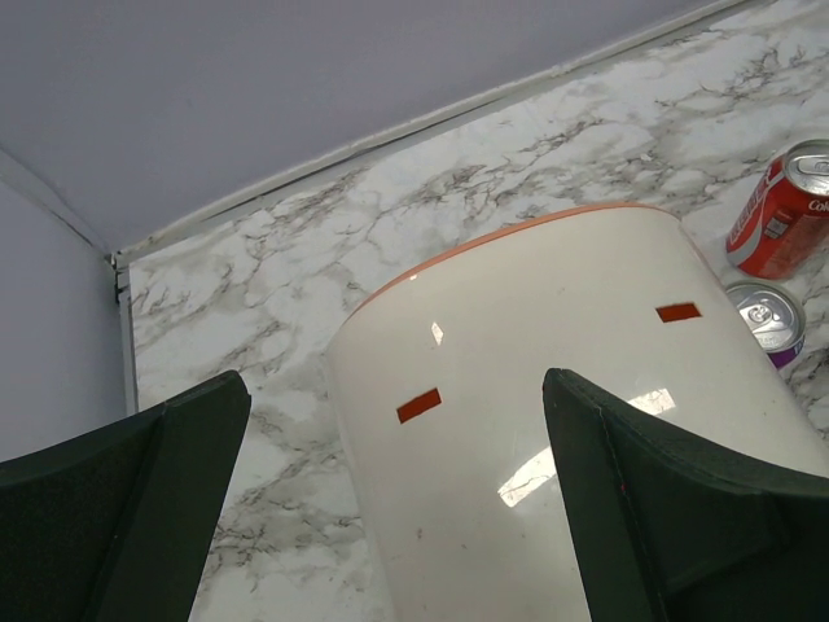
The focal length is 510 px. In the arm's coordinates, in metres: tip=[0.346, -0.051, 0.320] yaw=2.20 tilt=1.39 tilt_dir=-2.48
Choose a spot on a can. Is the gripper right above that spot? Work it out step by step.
Can: pixel (770, 310)
Spot straight below the gripper: (430, 439)
Gap right in the image: about 0.205 m
Gap up in the image: about 0.105 m
Image right, in the arm's axes = (cos(yaw), sin(yaw)) = (cos(2.20), sin(2.20)) = (-0.589, 0.808)
Image up, in the arm's axes = (-sin(yaw), cos(yaw)) = (-0.808, -0.589)
Move = gap right * image right + gap up * image up = 0.205 * (-0.589, 0.808) + 0.105 * (-0.808, -0.589) = (-0.206, 0.104) m
New position = tip + move = (0.346, -0.051) + (-0.206, 0.104) = (0.140, 0.053) m
Distance to move = sqrt((-0.206)^2 + 0.104^2) = 0.231 m
Lined up (within 0.02 m)? 0.231 >= 0.02, so no
